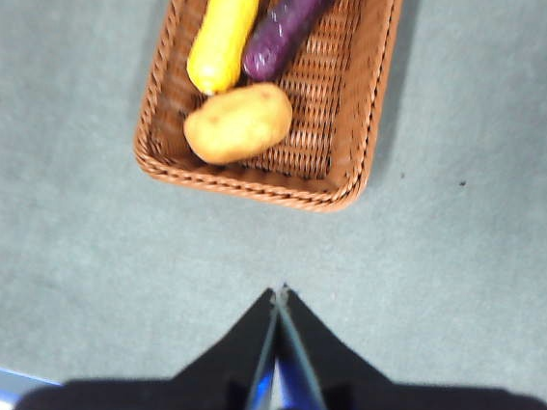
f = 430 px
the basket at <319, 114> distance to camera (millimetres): 407
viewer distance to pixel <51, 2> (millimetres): 463
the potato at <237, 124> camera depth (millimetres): 351
